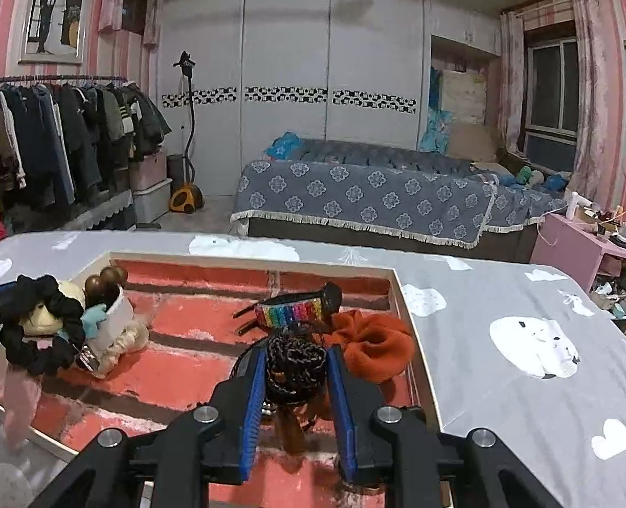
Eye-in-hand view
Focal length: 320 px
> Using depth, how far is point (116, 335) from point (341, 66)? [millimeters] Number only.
3456
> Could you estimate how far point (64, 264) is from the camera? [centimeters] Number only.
34.6
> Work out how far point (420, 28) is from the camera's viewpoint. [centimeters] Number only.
267.2
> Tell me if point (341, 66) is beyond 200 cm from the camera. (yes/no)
yes
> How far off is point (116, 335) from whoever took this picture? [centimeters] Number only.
20.2
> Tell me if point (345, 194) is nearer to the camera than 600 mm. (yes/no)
no
